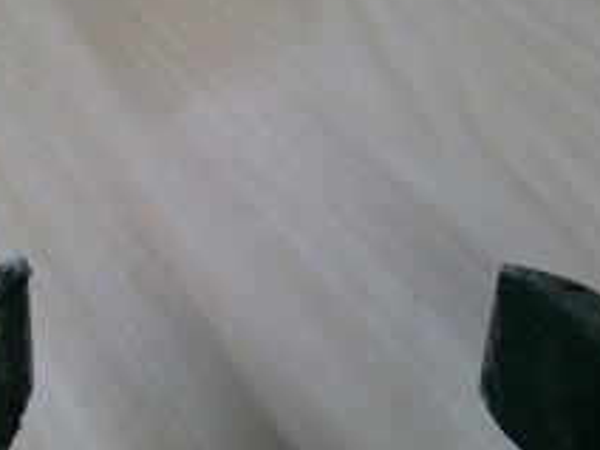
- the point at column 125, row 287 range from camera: 0.158 metres
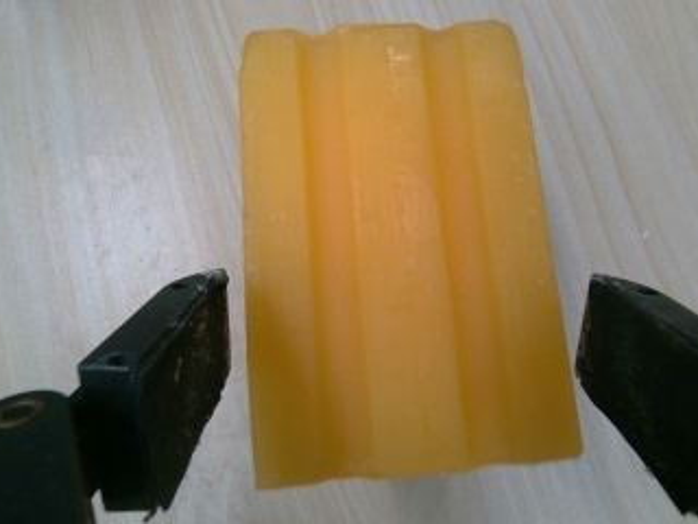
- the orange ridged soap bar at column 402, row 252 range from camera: 0.105 metres
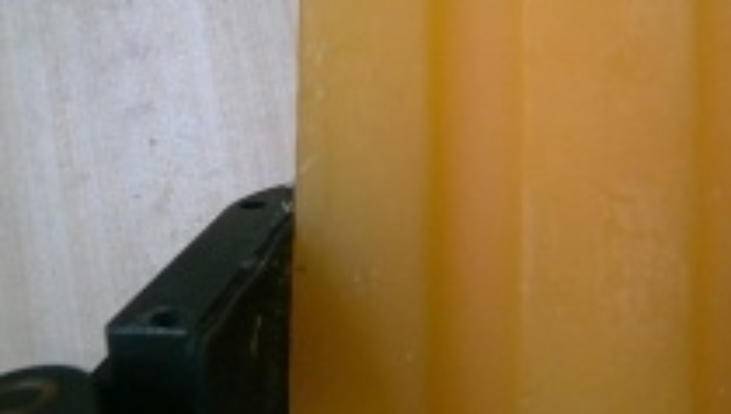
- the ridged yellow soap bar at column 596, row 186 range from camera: 0.078 metres
